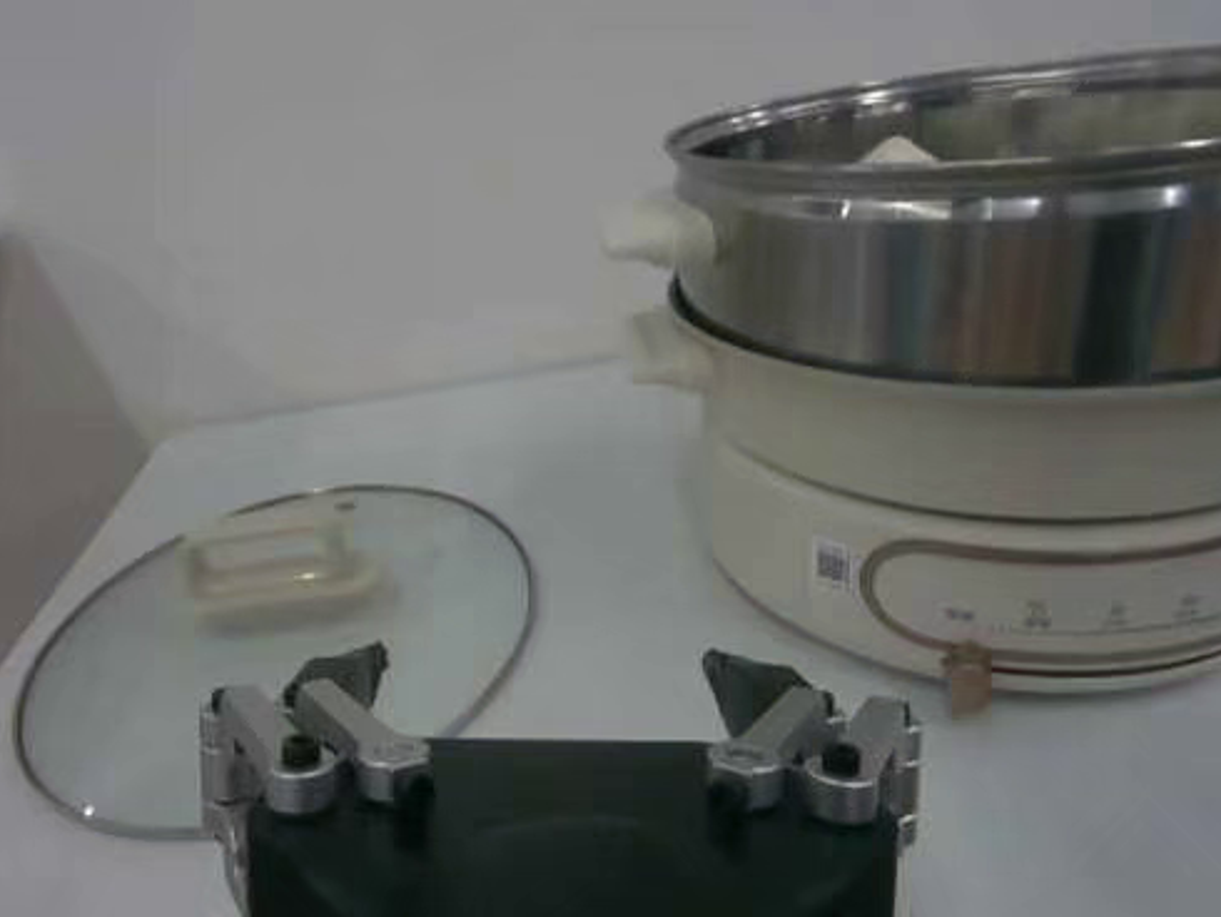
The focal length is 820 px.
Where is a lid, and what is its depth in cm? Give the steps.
Pixel: (327, 571)
Edges: (17, 754), (521, 552)
Size in the image = sqrt((521 - 17)**2 + (754 - 552)**2) = 543 px
True size ~ 28.0 cm
Distance = focal length * true size / size in the image = 820 * 28.0 / 543 = 42.3 cm
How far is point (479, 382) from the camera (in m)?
0.73
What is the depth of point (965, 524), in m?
0.31
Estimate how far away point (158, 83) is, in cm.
62.3
